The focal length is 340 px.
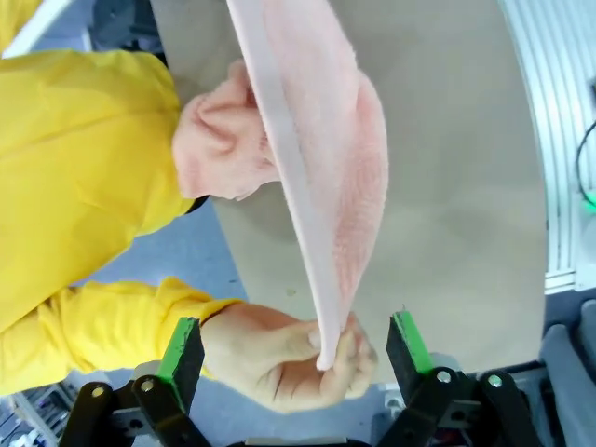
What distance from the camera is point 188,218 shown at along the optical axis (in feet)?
5.78

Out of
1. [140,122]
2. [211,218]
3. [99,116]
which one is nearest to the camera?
[99,116]

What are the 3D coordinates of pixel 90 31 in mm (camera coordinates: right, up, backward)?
(-1262, 1209, -1536)

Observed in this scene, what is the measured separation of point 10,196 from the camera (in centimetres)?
31.8

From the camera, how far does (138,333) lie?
0.33m

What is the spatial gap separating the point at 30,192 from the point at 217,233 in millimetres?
1399

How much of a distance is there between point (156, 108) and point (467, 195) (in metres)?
0.56

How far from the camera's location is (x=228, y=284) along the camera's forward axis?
1.84 meters

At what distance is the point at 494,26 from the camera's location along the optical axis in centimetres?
39.2

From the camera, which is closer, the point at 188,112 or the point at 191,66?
the point at 188,112

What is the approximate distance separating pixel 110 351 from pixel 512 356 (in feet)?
2.38

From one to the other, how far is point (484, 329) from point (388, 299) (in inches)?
8.24

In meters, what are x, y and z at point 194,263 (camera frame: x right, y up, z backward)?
(-0.589, -0.196, -1.867)

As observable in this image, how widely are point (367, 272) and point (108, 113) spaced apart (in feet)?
1.71

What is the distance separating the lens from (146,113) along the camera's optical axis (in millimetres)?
517

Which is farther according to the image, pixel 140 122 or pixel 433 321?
pixel 433 321

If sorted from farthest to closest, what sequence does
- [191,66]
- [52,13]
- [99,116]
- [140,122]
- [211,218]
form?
[211,218] > [52,13] > [191,66] > [140,122] > [99,116]

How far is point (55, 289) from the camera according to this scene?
0.39m

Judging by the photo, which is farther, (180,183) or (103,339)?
(180,183)

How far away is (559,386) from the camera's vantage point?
116.2 centimetres

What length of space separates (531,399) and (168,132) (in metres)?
2.10

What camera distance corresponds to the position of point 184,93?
58.8 cm

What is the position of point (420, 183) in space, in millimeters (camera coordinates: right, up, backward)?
(201, 73, -522)
